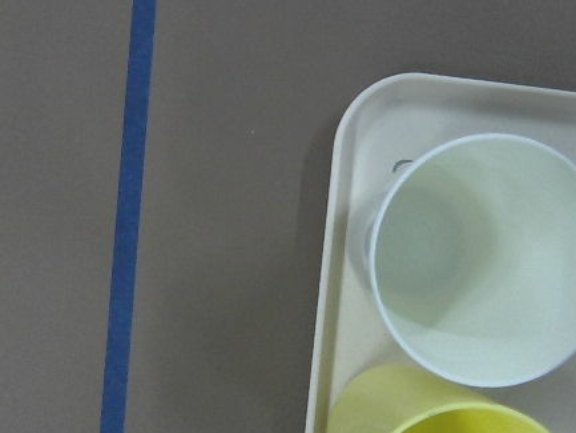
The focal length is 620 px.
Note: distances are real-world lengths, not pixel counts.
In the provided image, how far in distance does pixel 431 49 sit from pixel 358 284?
0.356ft

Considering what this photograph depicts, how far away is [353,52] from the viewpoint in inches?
10.64

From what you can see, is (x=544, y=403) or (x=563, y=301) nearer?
(x=563, y=301)

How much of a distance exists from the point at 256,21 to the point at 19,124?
109mm

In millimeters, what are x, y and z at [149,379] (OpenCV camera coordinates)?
(-59, 69, 263)

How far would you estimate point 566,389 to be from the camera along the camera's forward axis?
0.28 m

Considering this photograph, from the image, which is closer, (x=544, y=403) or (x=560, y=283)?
(x=560, y=283)

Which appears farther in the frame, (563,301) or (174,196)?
(174,196)

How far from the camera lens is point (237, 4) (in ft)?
0.86

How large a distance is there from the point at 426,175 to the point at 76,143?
5.94 inches

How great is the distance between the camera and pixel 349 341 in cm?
27.1

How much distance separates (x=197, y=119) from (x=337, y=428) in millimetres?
138

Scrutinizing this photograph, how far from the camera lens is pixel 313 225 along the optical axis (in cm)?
27.0

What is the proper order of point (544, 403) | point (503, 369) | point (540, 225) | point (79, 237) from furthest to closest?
point (544, 403) > point (79, 237) > point (540, 225) > point (503, 369)

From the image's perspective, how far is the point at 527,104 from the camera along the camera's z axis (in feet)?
0.90

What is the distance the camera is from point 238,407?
26.7 centimetres

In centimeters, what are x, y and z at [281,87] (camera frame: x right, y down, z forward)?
(-0.3, -5.6, 26.7)

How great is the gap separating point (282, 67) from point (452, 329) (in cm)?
12.9

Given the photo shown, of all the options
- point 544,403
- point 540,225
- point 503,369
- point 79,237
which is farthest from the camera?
point 544,403

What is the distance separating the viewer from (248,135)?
26.5 centimetres

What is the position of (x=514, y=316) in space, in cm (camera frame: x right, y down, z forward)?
(8.1, 3.6, 22.6)

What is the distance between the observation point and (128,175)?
0.26 metres

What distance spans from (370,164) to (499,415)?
4.40 inches
